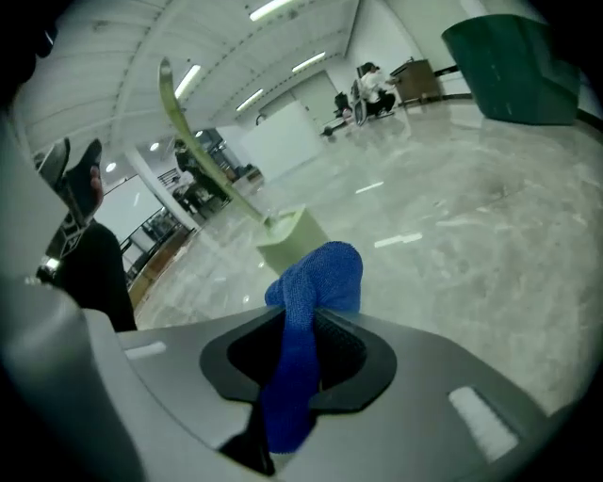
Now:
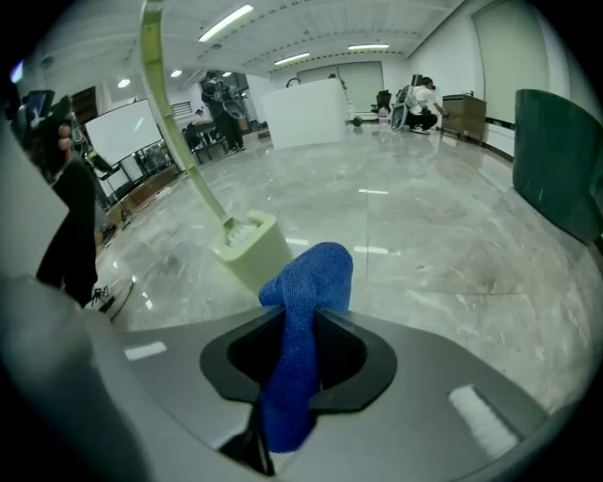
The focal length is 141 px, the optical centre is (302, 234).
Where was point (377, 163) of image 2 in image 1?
[361, 153]
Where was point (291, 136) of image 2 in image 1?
[278, 165]
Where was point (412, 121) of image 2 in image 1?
[375, 110]
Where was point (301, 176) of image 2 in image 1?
[303, 189]
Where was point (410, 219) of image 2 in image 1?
[410, 177]
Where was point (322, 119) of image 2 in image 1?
[298, 139]
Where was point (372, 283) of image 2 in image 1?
[405, 231]
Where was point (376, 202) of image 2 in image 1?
[376, 179]
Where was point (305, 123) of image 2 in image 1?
[286, 149]
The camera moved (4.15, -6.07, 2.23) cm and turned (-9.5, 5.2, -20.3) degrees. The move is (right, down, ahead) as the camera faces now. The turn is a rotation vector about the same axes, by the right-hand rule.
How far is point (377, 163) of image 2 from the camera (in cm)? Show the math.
Match in image 1: (361, 153)
Lens distortion: too large to triangulate
Depth by eye ≈ 58.4 cm
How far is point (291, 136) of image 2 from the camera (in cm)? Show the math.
Match in image 1: (278, 165)
Lens distortion: too large to triangulate
Depth by eye ≈ 123.4 cm
